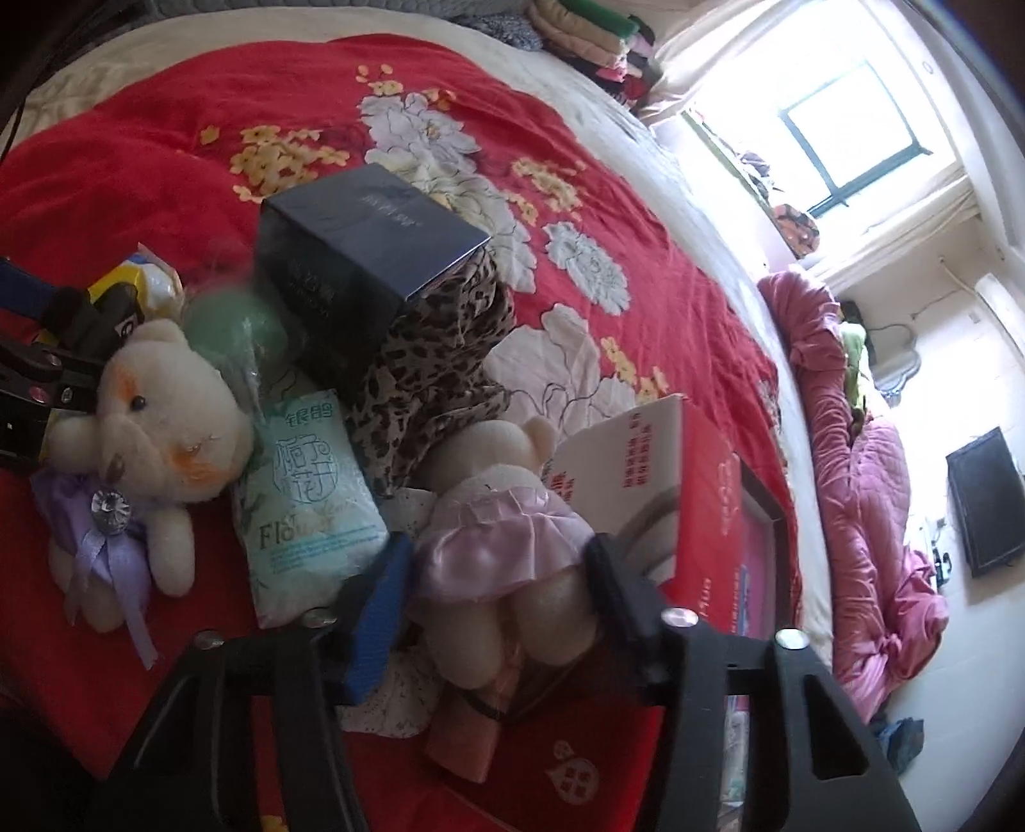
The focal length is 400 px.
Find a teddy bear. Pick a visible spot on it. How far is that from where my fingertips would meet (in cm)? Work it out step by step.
Where the fingertips would meet: pixel (508, 547), depth ~ 12.9 cm
Teddy bear: pixel (500, 547), depth ~ 11.0 cm
Ahead = object depth - fingertip depth = 11.0 - 12.9 = -1.9 cm
Right of the fingertips ~ -0.3 cm
Down from the fingertips ~ -0.5 cm
Total distance = sqrt(ahead**2 + right**2 + down**2) = sqrt((-1.9)**2 + (-0.3)**2 + (-0.5)**2) = 2.0 cm
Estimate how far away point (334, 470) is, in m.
0.12
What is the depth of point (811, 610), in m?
0.41
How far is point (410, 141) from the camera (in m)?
0.27
